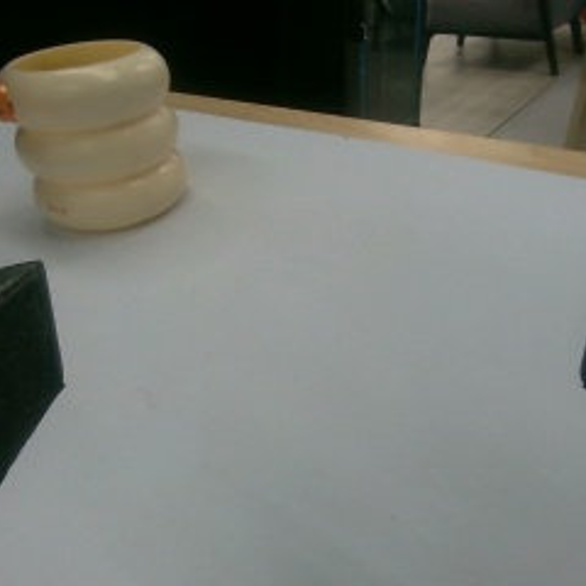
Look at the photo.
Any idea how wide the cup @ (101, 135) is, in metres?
I'd estimate 0.098 m.
